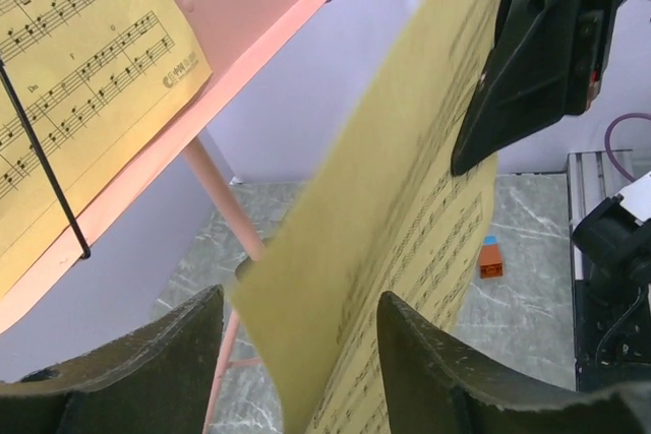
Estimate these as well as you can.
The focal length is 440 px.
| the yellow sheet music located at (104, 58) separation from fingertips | 0.188 metres |
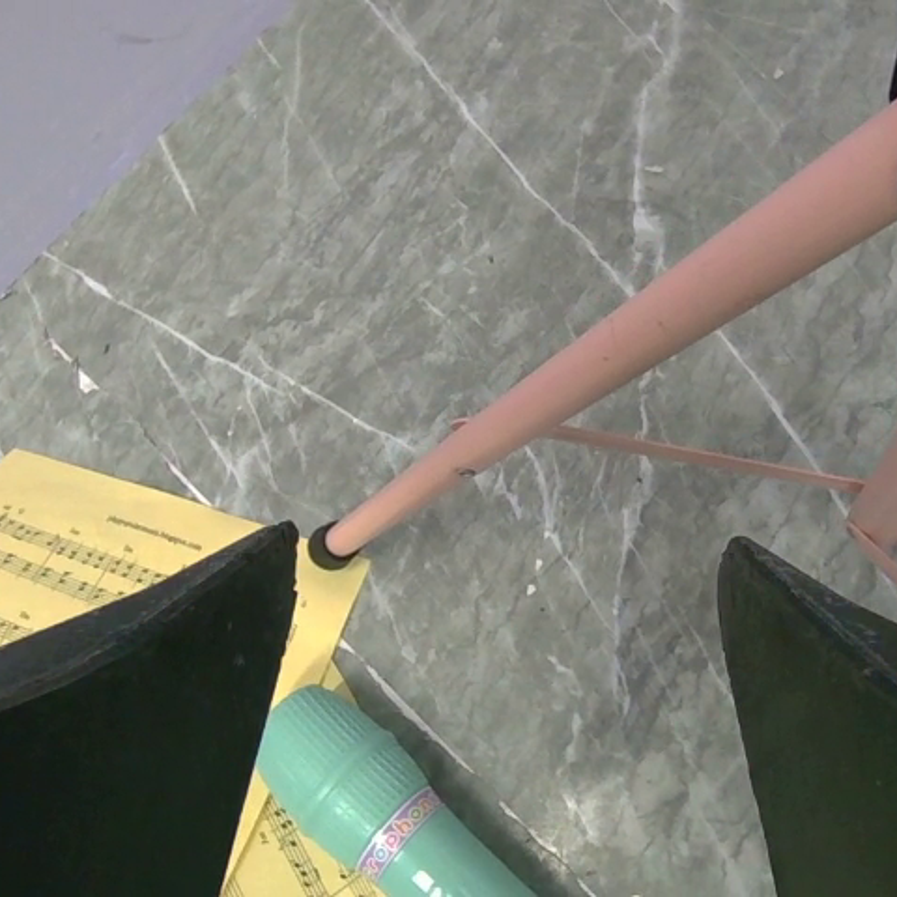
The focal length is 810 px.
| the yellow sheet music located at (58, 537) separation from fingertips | 0.312 metres |
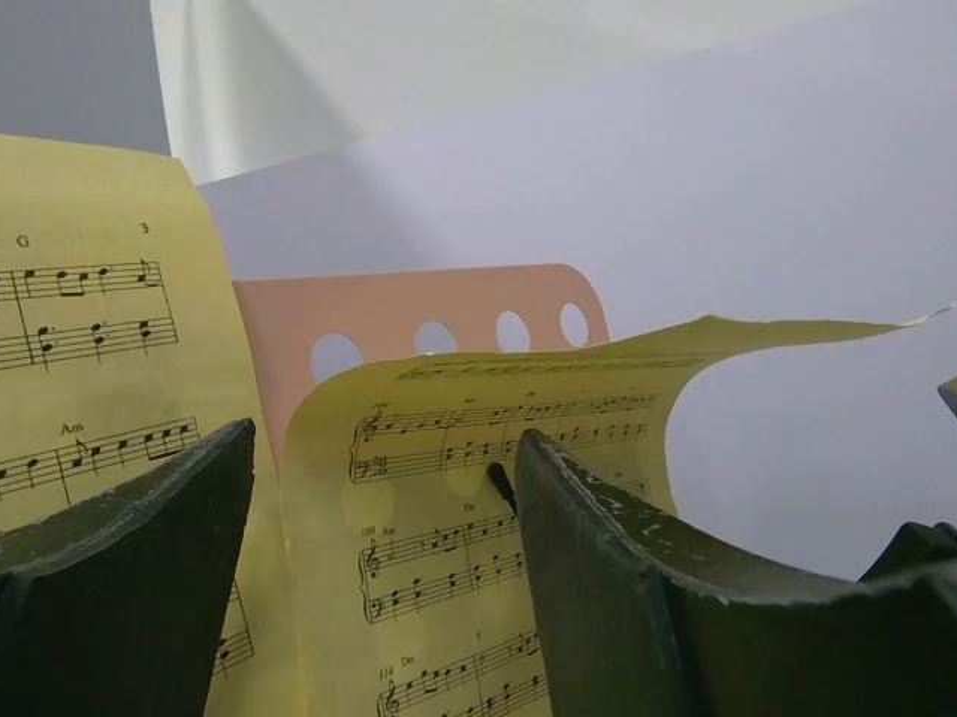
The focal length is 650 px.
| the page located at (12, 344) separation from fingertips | 0.091 metres |
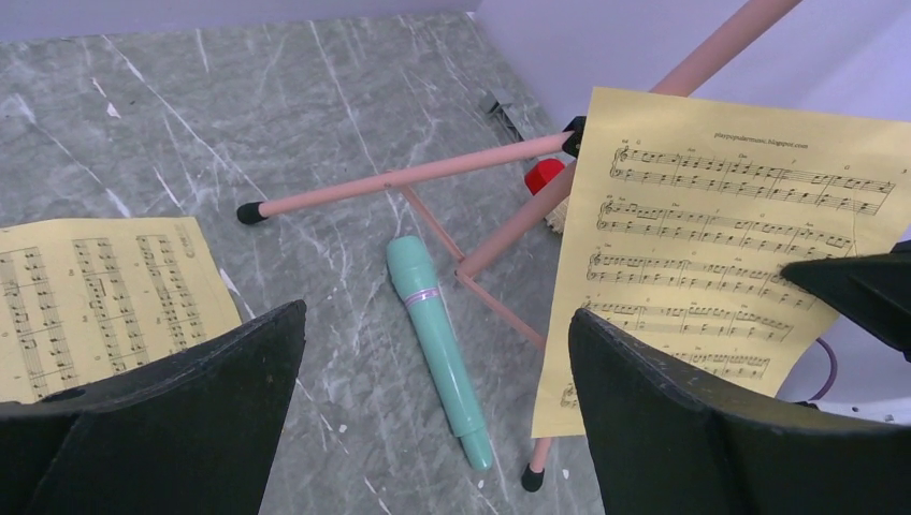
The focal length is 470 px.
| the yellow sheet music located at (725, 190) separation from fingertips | 0.248 metres |
